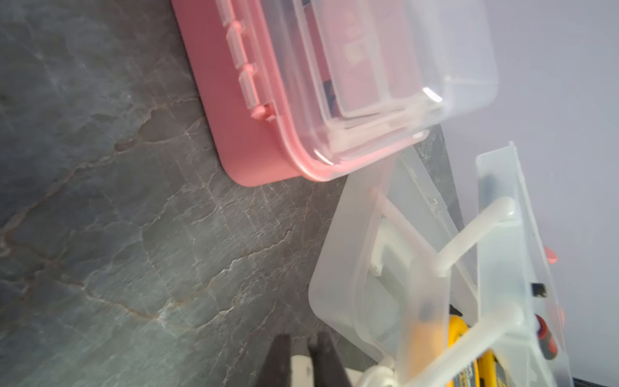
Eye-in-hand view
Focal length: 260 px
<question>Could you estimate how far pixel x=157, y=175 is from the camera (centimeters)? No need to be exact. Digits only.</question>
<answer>14</answer>
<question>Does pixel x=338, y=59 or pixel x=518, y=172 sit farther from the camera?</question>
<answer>pixel x=518, y=172</answer>
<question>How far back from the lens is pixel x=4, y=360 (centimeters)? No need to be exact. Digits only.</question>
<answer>9</answer>
